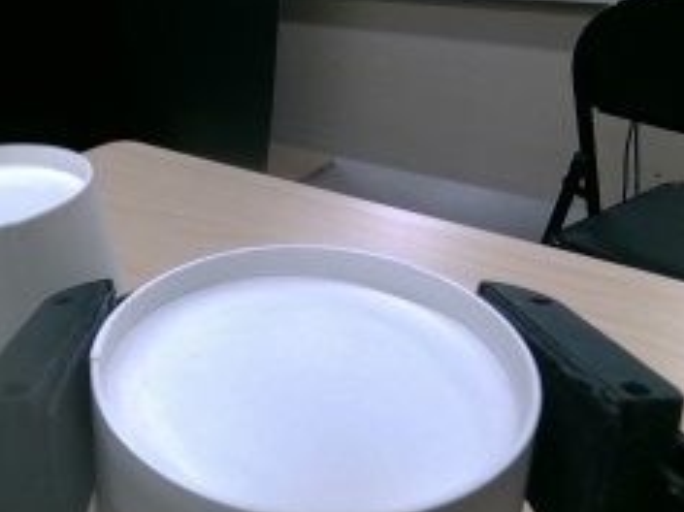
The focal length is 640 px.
Question: Checking: how far is point 472,507 from my camera right now? No need to be exact.
Answer: 7 centimetres.

Question: Checking: how far is point 112,408 from my camera right now? No need to be exact.
Answer: 8 centimetres.

Question: Checking: how far is point 170,30 from my camera right now? No need to be exact.
Answer: 120 centimetres.

Question: Checking: how far is point 91,318 from my camera right now? No need to be exact.
Answer: 9 centimetres.

